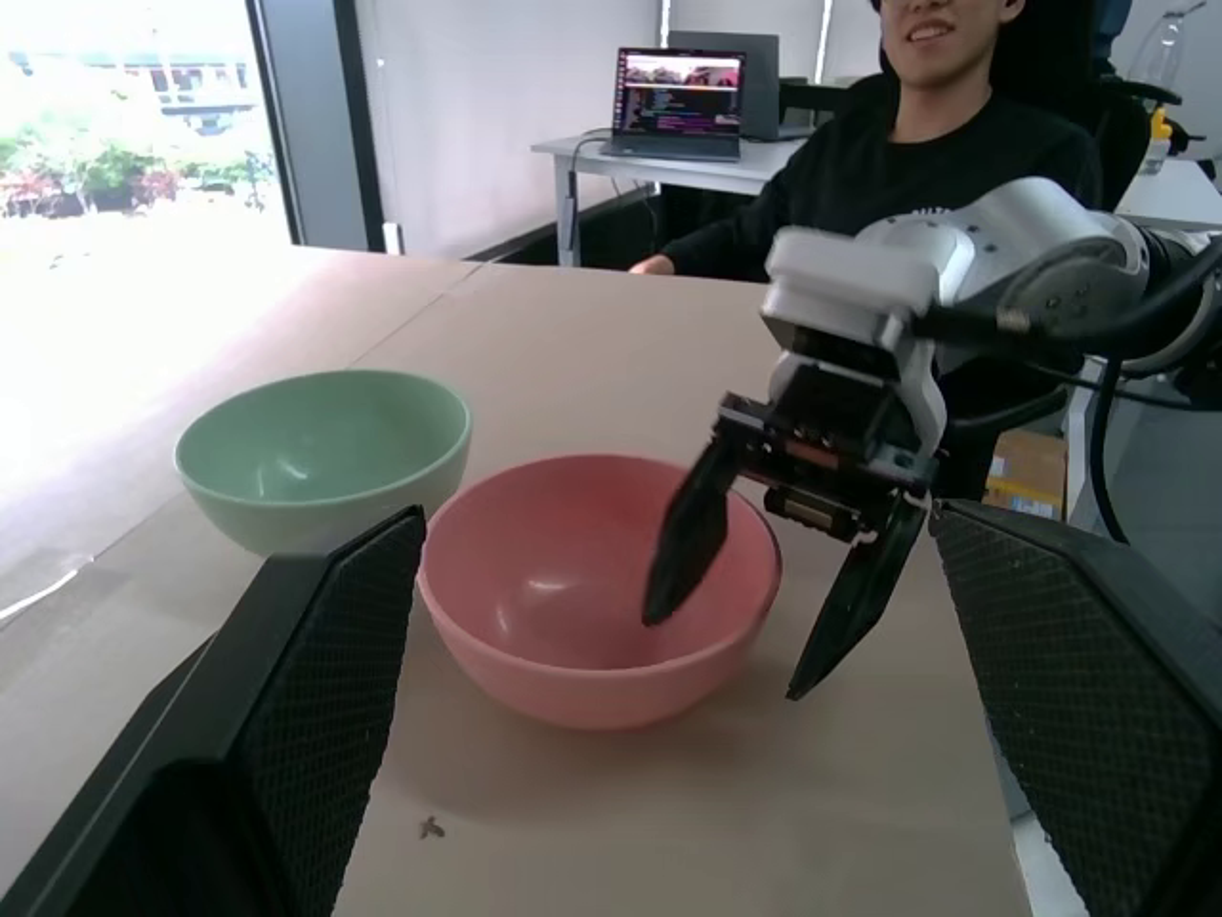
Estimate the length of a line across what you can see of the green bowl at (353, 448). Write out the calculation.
Actual size ≈ 12.0 cm
Endpoints: (191, 493), (471, 416)
Size in the image = √((471 - 191)² + (493 - 416)²) = 290 px
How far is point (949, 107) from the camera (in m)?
0.864
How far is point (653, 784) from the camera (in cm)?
24.5
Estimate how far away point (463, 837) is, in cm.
22.9
